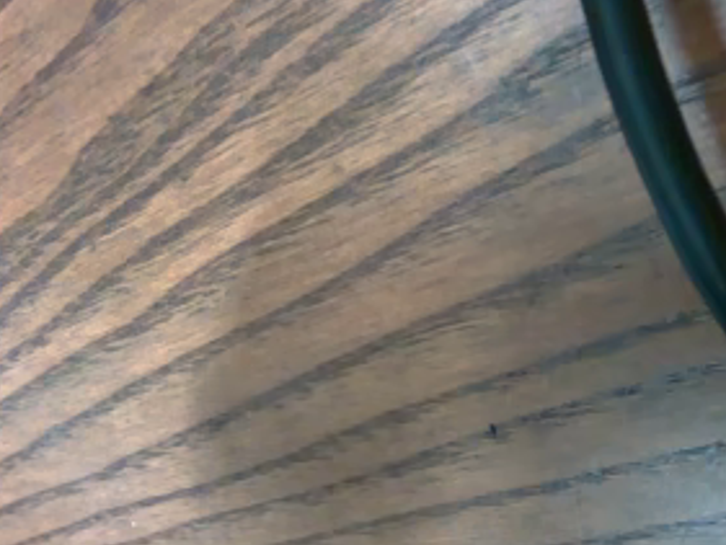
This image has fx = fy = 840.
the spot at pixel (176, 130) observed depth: 11.3 cm
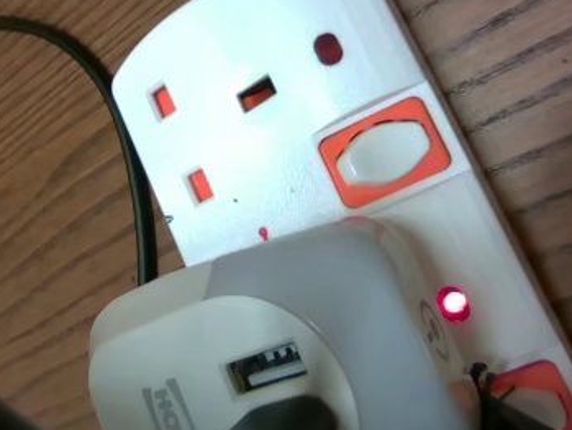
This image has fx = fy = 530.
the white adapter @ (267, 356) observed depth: 8.4 cm
